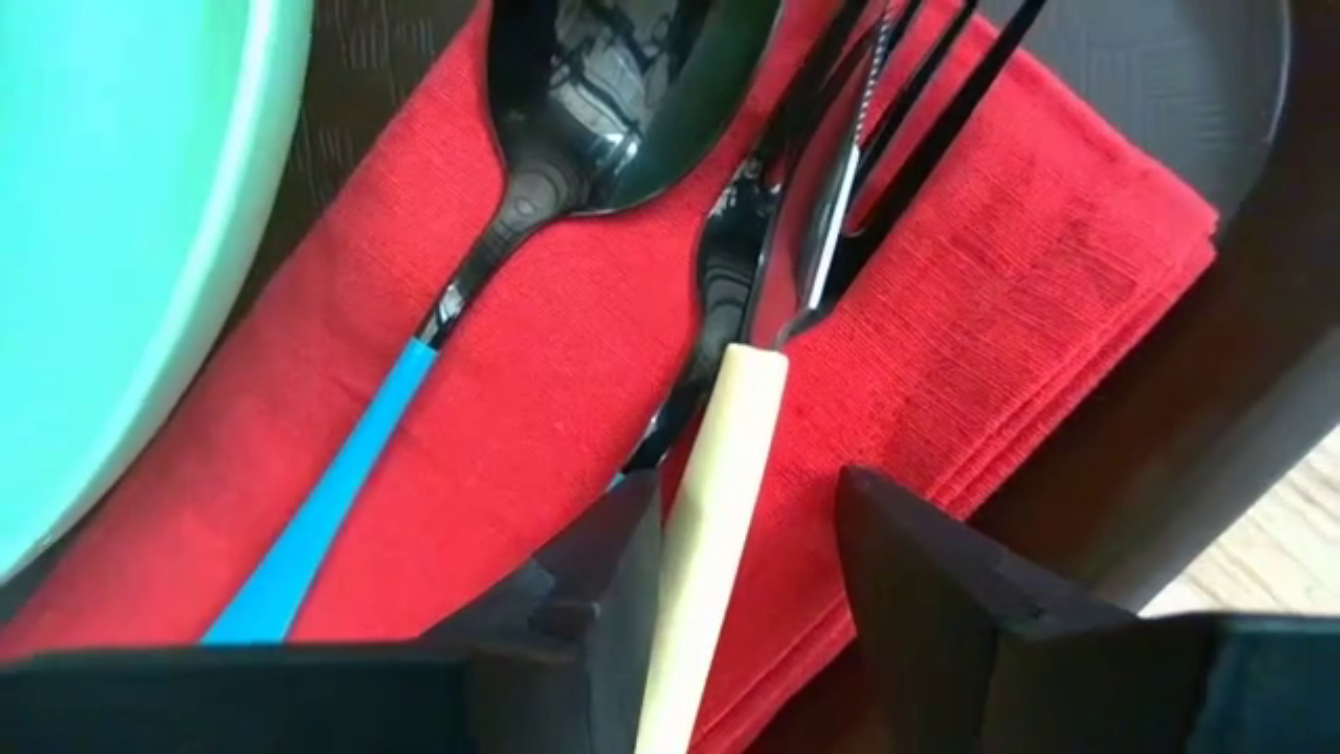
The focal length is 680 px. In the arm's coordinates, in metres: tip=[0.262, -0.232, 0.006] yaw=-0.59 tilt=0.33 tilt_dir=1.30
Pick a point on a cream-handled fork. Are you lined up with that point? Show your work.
Cream-handled fork: at (702, 503)
Spot straight below the gripper: (748, 496)
Error right in the picture ≈ -0.006 m
Error up in the picture ≈ 0.001 m
Picture right, in the arm's axes = (cos(yaw), sin(yaw)) = (cos(-0.59), sin(-0.59)) = (0.831, -0.556)
Picture up, in the arm's axes = (-sin(yaw), cos(yaw)) = (0.556, 0.831)
Move = error right * picture right + error up * picture up = -0.006 * (0.831, -0.556) + 0.001 * (0.556, 0.831) = (-0.004, 0.004) m
Target = tip + move = (0.262, -0.232) + (-0.004, 0.004) = (0.258, -0.228) m
Distance to move = sqrt((-0.004)^2 + 0.004^2) = 0.006 m
Lined up (within 0.02 m)? 0.006 < 0.02, so yes
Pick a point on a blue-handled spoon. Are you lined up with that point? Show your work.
Blue-handled spoon: at (336, 503)
Spot straight below the gripper: (748, 496)
Error right in the picture ≈ -0.071 m
Error up in the picture ≈ -0.003 m
Picture right, in the arm's axes = (cos(yaw), sin(yaw)) = (cos(-0.59), sin(-0.59)) = (0.831, -0.556)
Picture up, in the arm's axes = (-sin(yaw), cos(yaw)) = (0.556, 0.831)
Move = error right * picture right + error up * picture up = -0.071 * (0.831, -0.556) + (-0.003) * (0.556, 0.831) = (-0.061, 0.037) m
Target = tip + move = (0.262, -0.232) + (-0.061, 0.037) = (0.201, -0.195) m
Distance to move = sqrt((-0.061)^2 + 0.037^2) = 0.071 m
Lined up (within 0.02 m)? 0.071 >= 0.02, so no
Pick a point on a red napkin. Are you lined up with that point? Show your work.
Red napkin: at (524, 359)
Spot straight below the gripper: (748, 496)
Error right in the picture ≈ -0.037 m
Error up in the picture ≈ 0.022 m
Picture right, in the arm's axes = (cos(yaw), sin(yaw)) = (cos(-0.59), sin(-0.59)) = (0.831, -0.556)
Picture up, in the arm's axes = (-sin(yaw), cos(yaw)) = (0.556, 0.831)
Move = error right * picture right + error up * picture up = -0.037 * (0.831, -0.556) + 0.022 * (0.556, 0.831) = (-0.019, 0.039) m
Target = tip + move = (0.262, -0.232) + (-0.019, 0.039) = (0.243, -0.193) m
Distance to move = sqrt((-0.019)^2 + 0.039^2) = 0.043 m
Lined up (within 0.02 m)? 0.043 >= 0.02, so no
